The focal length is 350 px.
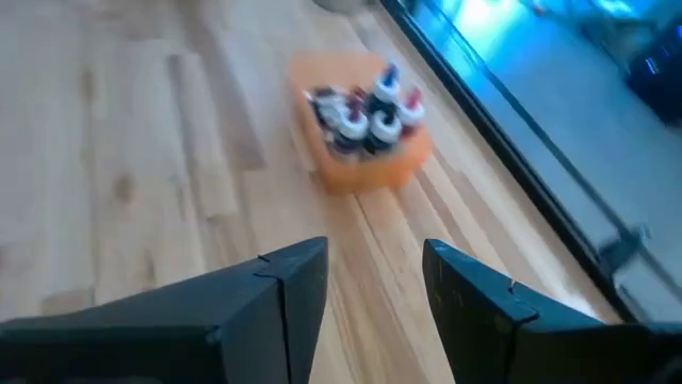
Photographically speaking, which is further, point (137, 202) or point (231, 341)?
point (137, 202)

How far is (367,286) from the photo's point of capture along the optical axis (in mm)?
353

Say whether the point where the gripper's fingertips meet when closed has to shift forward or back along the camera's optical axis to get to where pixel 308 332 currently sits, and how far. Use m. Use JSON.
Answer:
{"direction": "back", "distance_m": 0.030}

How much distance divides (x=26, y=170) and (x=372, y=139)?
36.1 centimetres

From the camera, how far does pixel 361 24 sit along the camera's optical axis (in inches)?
24.70

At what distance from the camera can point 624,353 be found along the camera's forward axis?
38 millimetres

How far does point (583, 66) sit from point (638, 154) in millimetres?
804

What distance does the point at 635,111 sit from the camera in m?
2.189

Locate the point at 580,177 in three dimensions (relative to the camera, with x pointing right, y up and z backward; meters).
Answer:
(1.213, 0.087, -1.789)

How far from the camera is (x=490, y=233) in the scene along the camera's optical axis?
0.418 m

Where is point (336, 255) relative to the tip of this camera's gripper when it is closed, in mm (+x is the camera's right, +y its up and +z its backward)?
(-22, -46, -257)

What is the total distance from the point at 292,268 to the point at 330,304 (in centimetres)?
27.3

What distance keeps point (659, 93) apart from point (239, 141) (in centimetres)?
285.0

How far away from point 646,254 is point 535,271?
136 mm

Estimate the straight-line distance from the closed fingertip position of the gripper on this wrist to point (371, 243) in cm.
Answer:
27.5

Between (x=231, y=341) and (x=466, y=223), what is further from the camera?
(x=466, y=223)

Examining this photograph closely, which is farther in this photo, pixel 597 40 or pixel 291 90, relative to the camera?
pixel 597 40

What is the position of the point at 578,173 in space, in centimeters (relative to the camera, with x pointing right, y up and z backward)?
(121.1, 11.0, -180.3)

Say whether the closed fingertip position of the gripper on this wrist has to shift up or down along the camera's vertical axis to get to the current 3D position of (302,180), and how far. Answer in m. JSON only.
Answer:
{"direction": "up", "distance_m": 0.035}

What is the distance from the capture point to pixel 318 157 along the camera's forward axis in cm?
41.4

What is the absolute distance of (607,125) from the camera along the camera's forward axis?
2055mm

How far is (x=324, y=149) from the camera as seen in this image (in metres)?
0.374

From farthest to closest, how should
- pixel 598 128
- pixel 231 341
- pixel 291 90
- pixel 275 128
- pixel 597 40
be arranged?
pixel 597 40
pixel 598 128
pixel 291 90
pixel 275 128
pixel 231 341

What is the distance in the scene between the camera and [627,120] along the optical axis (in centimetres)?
211.9

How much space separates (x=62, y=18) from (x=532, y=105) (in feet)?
7.107

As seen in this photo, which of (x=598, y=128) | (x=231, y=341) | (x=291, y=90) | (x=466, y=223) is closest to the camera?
(x=231, y=341)

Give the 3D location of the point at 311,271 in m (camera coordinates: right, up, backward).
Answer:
(-0.009, -0.019, -0.087)
